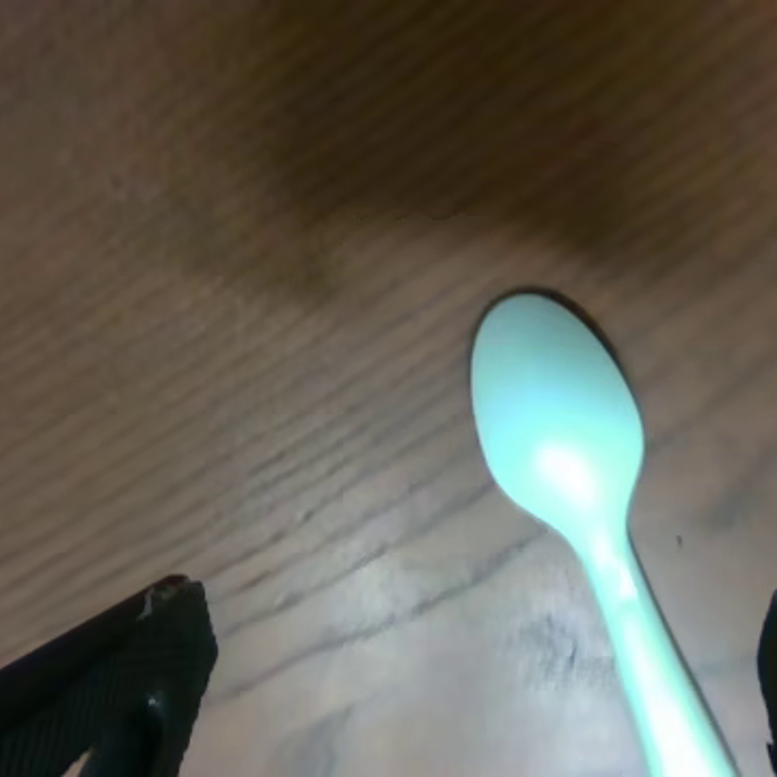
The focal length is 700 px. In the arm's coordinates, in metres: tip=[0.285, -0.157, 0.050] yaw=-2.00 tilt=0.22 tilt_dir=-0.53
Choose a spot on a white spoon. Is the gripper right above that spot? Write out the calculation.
White spoon: pixel (560, 430)
Spot straight below the gripper: (469, 484)
Offset right in the picture ≈ 0.018 m
Offset up in the picture ≈ 0.015 m
Picture right, in the arm's axes = (cos(yaw), sin(yaw)) = (cos(-2.00), sin(-2.00)) = (-0.416, -0.909)
Picture up, in the arm's axes = (-sin(yaw), cos(yaw)) = (0.909, -0.416)
Move = offset right · picture right + offset up · picture up = 0.018 · (-0.416, -0.909) + 0.015 · (0.909, -0.416) = (0.006, -0.023) m
Goal = tip + move = (0.285, -0.157) + (0.006, -0.023) = (0.291, -0.180) m
Length of the move = √(0.006² + (-0.023)²) = 0.024 m
Lined up (within 0.02 m)? 0.024 ≥ 0.02, so no
